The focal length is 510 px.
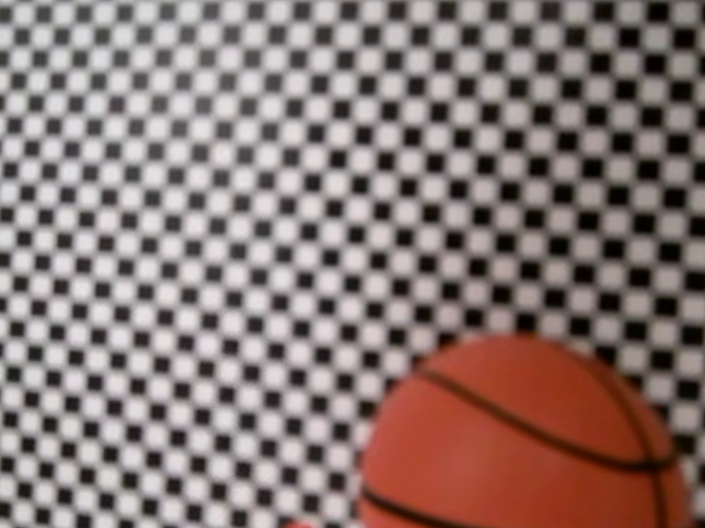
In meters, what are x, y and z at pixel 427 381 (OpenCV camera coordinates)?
(0.013, 0.021, 0.088)

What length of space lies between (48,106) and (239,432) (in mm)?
107

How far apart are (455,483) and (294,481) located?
0.243 feet

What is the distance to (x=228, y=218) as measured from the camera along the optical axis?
14.2cm

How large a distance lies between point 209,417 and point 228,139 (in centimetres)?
7.6

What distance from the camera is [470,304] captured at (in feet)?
0.42

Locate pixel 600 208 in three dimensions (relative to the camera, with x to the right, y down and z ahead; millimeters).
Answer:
(62, -14, 125)

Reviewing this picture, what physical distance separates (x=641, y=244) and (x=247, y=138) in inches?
4.16

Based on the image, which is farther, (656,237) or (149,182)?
(149,182)

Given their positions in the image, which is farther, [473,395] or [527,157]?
[527,157]

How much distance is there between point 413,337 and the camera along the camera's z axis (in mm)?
132

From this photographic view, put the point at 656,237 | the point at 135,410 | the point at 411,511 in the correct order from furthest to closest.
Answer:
1. the point at 135,410
2. the point at 656,237
3. the point at 411,511

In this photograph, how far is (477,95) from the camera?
13.1 centimetres

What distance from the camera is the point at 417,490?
0.08 m

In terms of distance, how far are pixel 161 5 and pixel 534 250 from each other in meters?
0.12

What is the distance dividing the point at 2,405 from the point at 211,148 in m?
0.10

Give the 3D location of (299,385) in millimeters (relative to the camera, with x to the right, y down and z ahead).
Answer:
(-14, 33, 137)

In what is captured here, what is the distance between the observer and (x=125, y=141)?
148 millimetres

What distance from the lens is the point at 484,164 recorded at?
13.0cm

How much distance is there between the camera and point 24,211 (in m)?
0.15

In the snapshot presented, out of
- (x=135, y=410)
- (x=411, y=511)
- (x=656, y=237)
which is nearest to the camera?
(x=411, y=511)

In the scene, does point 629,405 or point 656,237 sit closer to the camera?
point 629,405

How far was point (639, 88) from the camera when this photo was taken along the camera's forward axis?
0.12 m
